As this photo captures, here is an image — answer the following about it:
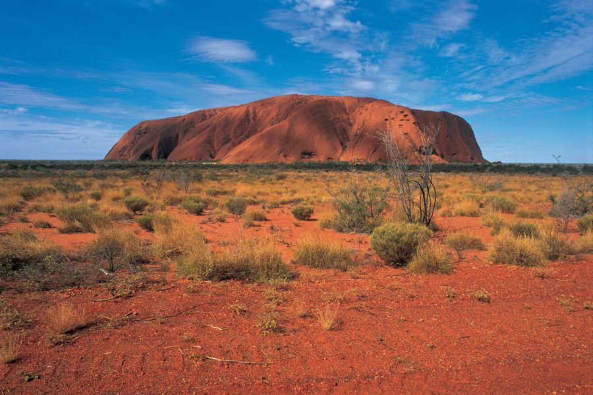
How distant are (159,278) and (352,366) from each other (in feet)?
10.7

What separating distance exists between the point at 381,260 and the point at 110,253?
4689 millimetres

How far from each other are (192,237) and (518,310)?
207 inches

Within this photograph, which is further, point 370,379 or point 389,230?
point 389,230

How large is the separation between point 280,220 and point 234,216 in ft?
5.24

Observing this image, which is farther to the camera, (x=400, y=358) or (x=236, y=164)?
(x=236, y=164)

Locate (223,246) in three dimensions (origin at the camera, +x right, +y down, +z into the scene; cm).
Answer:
(-155, 104, 708)

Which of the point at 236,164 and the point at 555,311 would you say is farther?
the point at 236,164

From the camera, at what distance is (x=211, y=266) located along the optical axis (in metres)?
5.00

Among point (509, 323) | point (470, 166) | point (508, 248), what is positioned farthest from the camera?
point (470, 166)

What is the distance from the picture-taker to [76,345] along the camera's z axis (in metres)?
3.04

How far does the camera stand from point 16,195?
44.8ft

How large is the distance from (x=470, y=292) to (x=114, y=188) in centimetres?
1740

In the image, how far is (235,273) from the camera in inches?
201

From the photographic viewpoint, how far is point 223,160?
73.9m

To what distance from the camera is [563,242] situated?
258 inches

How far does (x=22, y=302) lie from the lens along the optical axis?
387cm

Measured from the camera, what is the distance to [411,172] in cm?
893

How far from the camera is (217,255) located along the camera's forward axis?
5.54 m

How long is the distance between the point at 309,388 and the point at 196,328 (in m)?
1.42

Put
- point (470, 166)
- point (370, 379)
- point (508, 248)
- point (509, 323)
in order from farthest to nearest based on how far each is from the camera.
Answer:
point (470, 166) > point (508, 248) > point (509, 323) > point (370, 379)

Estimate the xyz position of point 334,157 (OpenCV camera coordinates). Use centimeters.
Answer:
(810, -852, 7169)

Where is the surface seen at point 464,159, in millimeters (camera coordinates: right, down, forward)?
(38798, -8766, 77625)
